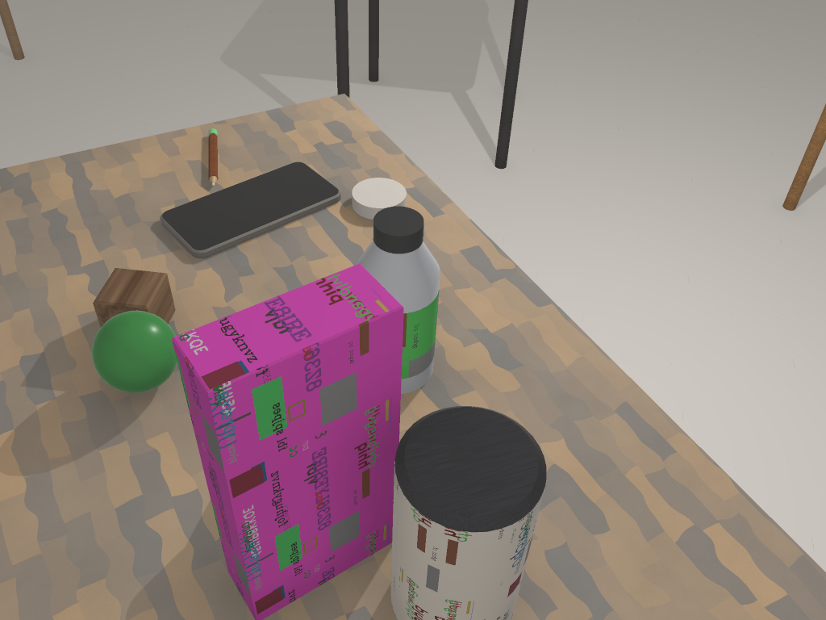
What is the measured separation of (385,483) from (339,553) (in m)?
0.050

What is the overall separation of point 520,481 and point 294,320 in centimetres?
11.6

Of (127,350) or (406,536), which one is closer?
(406,536)

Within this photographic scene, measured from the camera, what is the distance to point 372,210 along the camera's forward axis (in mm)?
664

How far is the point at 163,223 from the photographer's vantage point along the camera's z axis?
0.647 m

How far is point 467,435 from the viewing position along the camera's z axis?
0.346 meters

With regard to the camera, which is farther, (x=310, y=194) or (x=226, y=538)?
(x=310, y=194)

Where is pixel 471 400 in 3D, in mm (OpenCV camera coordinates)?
(39, 61, 522)

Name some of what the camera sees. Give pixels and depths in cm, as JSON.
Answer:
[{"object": "box", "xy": [298, 431], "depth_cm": 33.0}, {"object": "phone", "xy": [248, 209], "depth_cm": 66.1}]

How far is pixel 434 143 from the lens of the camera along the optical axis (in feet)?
6.364

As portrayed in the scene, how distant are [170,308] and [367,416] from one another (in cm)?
26.8

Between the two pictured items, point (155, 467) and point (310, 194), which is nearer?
point (155, 467)

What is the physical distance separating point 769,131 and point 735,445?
1.111m

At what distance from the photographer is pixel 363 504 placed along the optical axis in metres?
0.397

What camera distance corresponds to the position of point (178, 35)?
92.91 inches

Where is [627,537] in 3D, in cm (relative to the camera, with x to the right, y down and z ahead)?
(12.3, 13.1, 44.9)

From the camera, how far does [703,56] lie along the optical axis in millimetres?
2371

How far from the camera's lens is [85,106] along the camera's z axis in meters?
2.016
